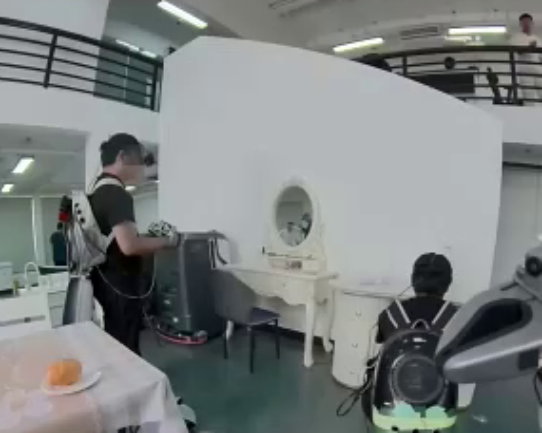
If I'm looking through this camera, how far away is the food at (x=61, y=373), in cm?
Somewhere near 53.1 cm.

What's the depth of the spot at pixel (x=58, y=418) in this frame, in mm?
Depth: 419 mm.

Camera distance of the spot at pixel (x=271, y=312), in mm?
Somewhere near 2284 mm.

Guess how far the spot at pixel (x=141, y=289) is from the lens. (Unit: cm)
153.7 cm from the camera.

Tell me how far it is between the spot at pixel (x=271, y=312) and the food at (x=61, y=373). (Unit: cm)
roughly 188.0 cm

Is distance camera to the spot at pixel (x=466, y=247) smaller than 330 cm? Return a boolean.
True

